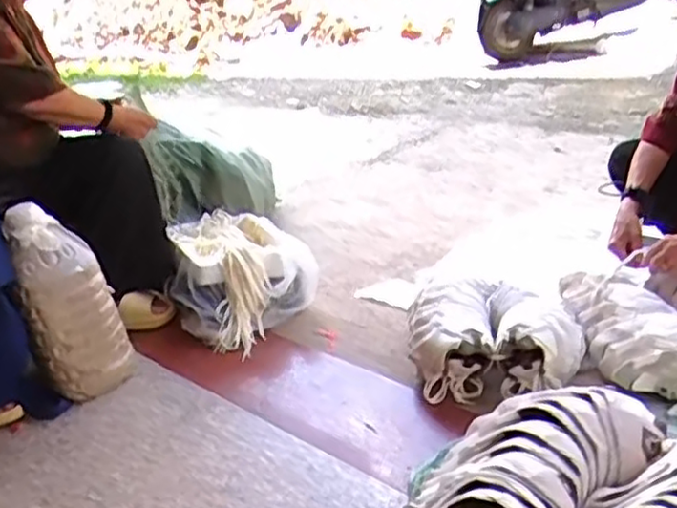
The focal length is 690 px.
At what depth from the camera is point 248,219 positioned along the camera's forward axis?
199.2 centimetres

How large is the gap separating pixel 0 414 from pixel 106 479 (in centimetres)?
35.2

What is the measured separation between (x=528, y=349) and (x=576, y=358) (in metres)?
0.129

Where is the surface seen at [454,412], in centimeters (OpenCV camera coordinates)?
(21.7, 29.6, 129.3)

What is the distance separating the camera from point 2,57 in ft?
4.774

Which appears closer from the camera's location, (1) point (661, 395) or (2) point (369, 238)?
(1) point (661, 395)

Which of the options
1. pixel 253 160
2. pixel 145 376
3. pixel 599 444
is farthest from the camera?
pixel 253 160

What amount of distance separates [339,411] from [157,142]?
35.85 inches

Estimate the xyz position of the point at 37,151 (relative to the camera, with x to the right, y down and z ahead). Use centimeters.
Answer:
(-70.1, -23.9, 161.7)

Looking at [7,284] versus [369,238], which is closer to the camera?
[7,284]

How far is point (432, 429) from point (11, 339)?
84.9 centimetres

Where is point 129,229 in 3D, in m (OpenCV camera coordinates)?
(-0.537, -0.063, 1.781)

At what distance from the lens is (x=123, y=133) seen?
1.731m

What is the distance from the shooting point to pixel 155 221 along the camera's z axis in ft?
5.720

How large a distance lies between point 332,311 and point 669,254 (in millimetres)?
814

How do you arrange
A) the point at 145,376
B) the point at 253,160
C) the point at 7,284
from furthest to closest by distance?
the point at 253,160 > the point at 145,376 > the point at 7,284

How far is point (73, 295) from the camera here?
1.397 metres

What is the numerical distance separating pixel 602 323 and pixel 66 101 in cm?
127.8

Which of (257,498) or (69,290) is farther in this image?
(69,290)

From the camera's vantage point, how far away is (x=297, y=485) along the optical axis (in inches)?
46.62

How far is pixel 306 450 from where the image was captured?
127.2 cm

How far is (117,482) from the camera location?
124.2 cm

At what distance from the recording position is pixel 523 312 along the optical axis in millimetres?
1356
